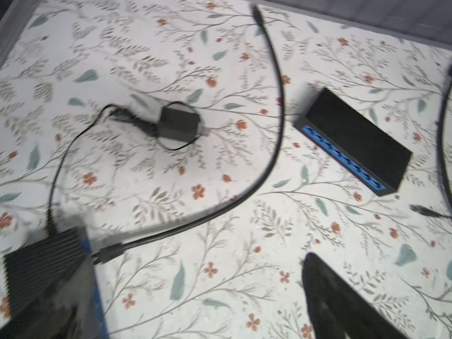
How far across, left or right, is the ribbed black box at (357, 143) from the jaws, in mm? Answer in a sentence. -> The lateral move that lines the hand up with the ribbed black box at (357, 143) is 213 millimeters to the right.
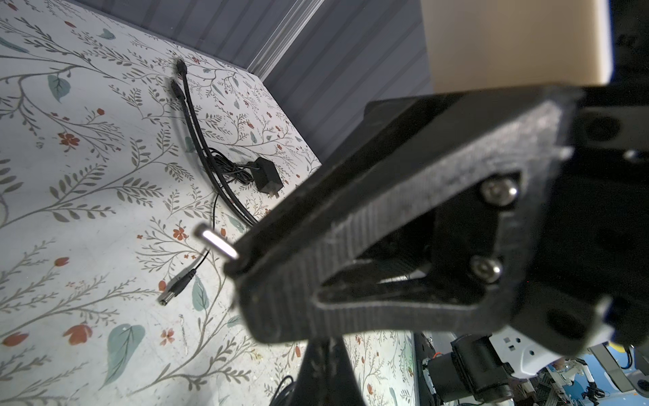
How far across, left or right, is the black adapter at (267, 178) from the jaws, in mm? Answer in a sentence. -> The lateral move that lines the hand up with the black adapter at (267, 178) is 85 millimeters to the left.
